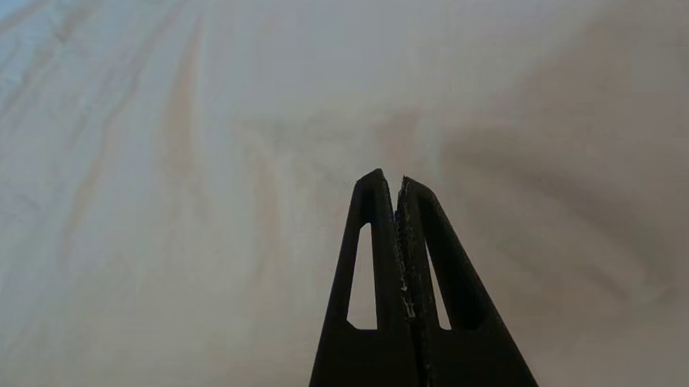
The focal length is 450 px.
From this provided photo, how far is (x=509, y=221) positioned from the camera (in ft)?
0.578

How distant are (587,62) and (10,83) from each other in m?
0.592

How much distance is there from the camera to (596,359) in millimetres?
226

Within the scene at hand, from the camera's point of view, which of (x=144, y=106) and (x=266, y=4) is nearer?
(x=266, y=4)

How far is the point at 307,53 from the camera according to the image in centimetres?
22.0

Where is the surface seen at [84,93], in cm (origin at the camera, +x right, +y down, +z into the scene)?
(-25.2, -9.6, 45.6)

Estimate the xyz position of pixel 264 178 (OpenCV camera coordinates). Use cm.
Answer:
(-3.8, -0.7, 22.1)

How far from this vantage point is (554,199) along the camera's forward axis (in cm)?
16.9

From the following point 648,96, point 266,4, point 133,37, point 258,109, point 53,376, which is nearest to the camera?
point 648,96

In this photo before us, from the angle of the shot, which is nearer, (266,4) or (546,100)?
(546,100)

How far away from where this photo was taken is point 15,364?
0.989 feet

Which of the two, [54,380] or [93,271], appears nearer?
[93,271]

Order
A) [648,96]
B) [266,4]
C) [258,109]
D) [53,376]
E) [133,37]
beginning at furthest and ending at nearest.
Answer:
[133,37] > [53,376] > [266,4] > [258,109] > [648,96]

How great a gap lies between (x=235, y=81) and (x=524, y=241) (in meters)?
0.166

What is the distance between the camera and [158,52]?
32.9cm

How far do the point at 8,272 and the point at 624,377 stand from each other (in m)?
0.449

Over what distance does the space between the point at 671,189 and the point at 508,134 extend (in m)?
0.062

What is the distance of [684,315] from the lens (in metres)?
0.218

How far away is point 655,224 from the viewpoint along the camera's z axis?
0.550 feet

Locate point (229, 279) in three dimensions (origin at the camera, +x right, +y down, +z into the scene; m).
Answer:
(-0.056, 0.042, 0.223)

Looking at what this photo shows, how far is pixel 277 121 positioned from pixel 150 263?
10.5cm

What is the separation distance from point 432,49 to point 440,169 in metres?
0.047

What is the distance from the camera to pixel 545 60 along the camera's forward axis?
0.158 meters
